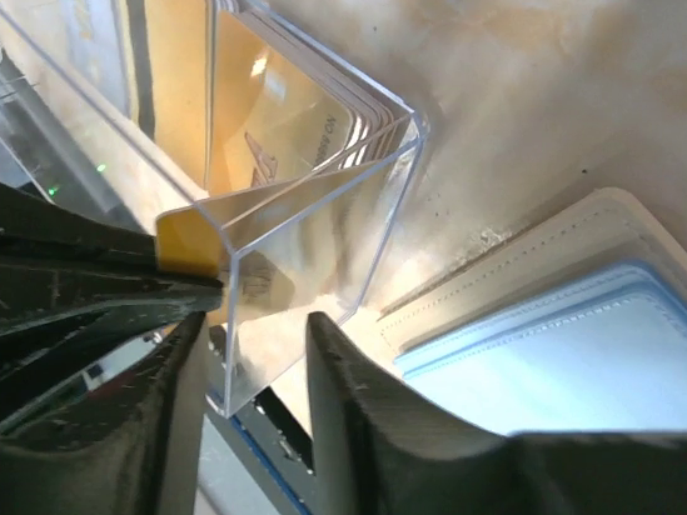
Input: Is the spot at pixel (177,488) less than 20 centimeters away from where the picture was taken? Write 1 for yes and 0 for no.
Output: 1
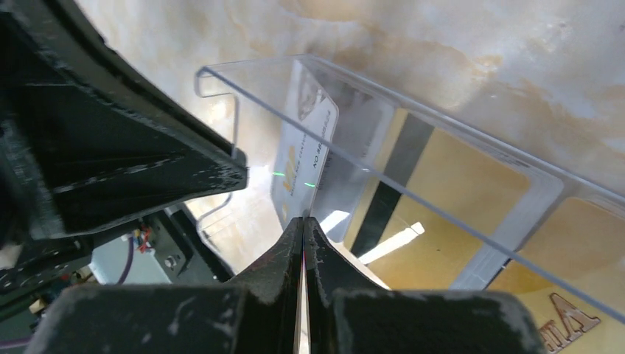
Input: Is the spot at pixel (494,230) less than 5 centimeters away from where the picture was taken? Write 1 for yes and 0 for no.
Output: 0
